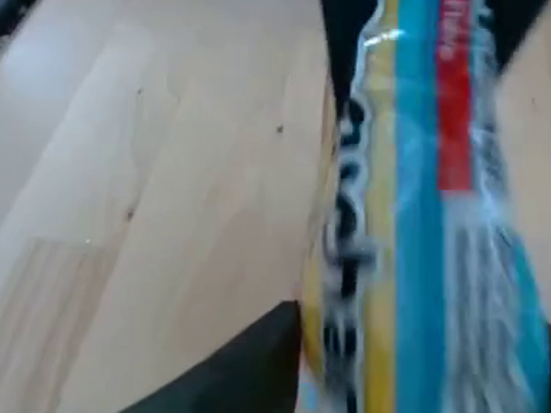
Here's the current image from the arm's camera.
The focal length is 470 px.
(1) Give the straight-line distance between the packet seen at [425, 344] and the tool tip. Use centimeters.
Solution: About 4.1 centimeters.
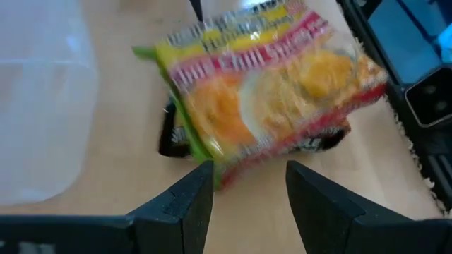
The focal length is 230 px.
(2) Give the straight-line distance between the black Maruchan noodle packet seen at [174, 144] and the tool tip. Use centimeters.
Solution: About 6.3 centimeters.
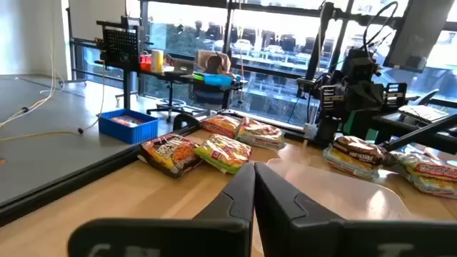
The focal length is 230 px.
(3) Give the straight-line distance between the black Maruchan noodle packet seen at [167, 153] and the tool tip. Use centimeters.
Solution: About 37.1 centimeters.
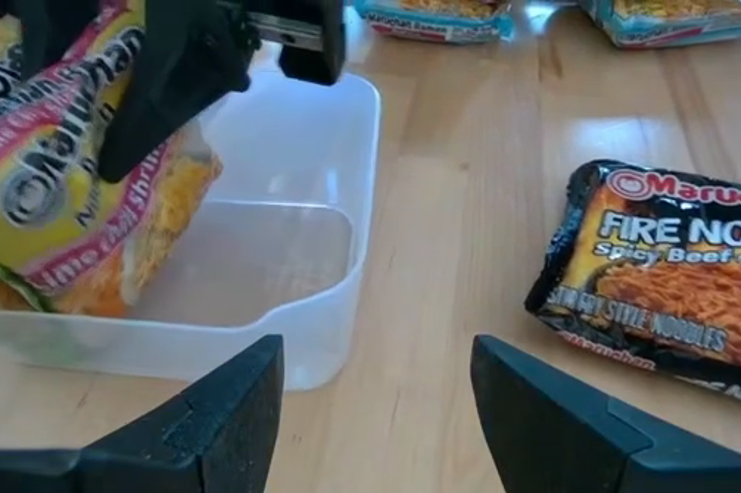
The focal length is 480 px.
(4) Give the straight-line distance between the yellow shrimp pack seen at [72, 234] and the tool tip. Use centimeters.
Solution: About 13.9 centimeters.
